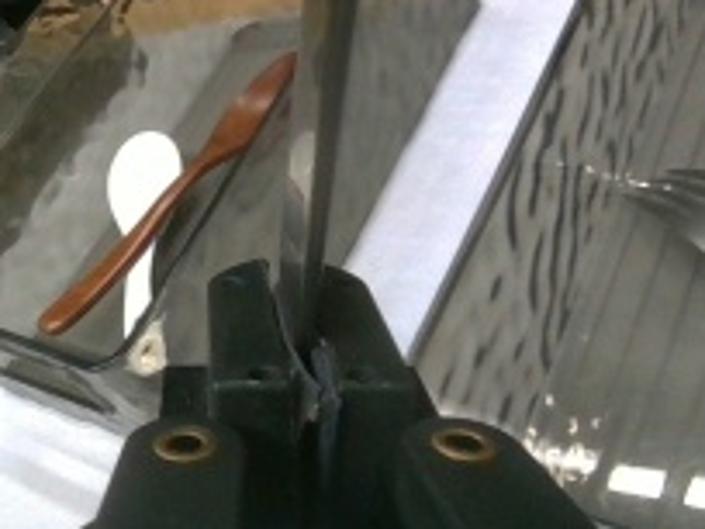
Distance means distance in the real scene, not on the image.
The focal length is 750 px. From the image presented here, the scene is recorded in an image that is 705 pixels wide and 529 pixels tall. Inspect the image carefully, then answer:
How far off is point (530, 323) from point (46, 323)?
0.635 feet

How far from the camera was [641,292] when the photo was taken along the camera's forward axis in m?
0.244

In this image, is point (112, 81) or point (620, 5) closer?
point (620, 5)

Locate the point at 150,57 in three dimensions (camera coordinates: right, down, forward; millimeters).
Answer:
(-108, -111, 392)

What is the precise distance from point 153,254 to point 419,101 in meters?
0.132

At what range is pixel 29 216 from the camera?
0.337m

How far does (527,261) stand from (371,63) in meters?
0.122

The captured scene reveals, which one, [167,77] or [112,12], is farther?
[167,77]

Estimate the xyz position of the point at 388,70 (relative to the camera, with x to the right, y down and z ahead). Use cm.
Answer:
(1.3, -7.7, 30.8)

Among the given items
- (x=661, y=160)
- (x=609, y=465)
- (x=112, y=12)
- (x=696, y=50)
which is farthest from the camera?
(x=112, y=12)

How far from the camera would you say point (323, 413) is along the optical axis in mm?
82

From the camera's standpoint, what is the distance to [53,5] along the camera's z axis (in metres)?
0.419

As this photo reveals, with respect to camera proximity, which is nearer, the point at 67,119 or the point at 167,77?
the point at 67,119

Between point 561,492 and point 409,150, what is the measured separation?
26.6 cm

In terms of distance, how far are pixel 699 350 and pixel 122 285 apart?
232 millimetres

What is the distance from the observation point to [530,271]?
0.213 metres

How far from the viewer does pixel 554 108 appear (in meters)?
0.213

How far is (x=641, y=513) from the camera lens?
0.668ft

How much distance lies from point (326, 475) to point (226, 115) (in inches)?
11.87

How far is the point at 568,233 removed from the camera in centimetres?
23.4

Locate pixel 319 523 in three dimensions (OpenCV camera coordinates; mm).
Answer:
(-4, 29, 84)

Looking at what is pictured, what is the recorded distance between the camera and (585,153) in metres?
0.238

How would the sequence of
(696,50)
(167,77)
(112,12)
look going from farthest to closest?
1. (167,77)
2. (112,12)
3. (696,50)
